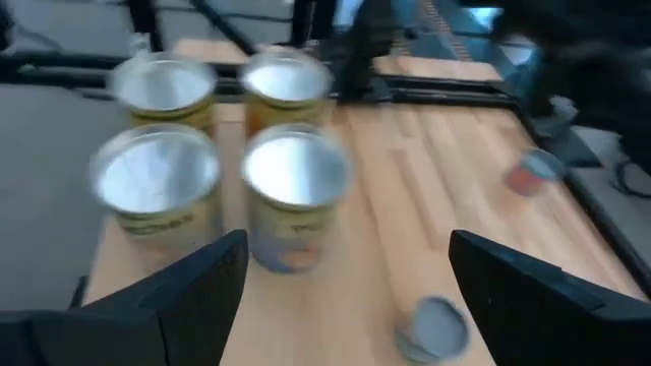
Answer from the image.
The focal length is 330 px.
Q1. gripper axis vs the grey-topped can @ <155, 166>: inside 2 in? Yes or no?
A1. No.

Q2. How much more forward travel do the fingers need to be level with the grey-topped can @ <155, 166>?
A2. 8.4 cm.

